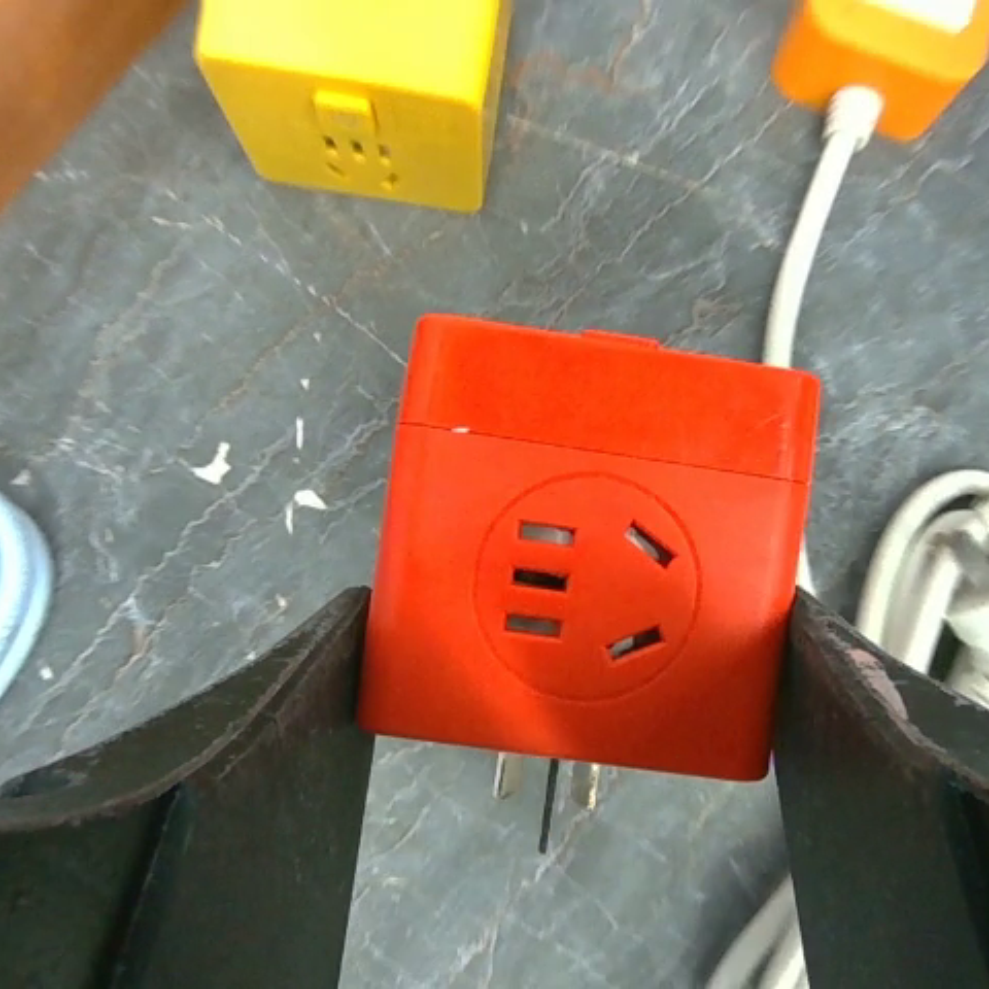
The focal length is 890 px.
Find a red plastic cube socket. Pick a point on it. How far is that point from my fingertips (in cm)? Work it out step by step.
Where the fingertips would meet: pixel (575, 609), depth ≈ 14.9 cm
Red plastic cube socket: pixel (606, 458), depth ≈ 12.3 cm
Ahead = object depth - fingertip depth = 12.3 - 14.9 = -2.6 cm
Right of the fingertips ≈ 0.5 cm
Down from the fingertips ≈ -2.4 cm
Distance = √(ahead² + right² + down²) = √((-2.6)² + 0.5² + (-2.4)²) = 3.6 cm
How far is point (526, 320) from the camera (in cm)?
23.8
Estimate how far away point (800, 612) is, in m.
0.128
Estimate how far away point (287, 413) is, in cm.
22.9
